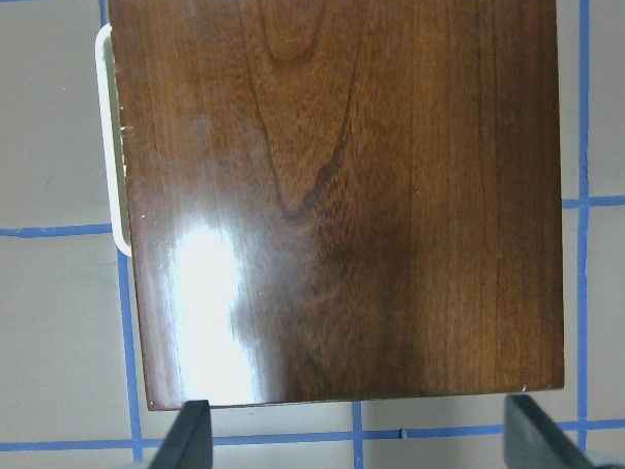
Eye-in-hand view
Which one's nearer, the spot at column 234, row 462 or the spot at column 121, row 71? The spot at column 121, row 71.
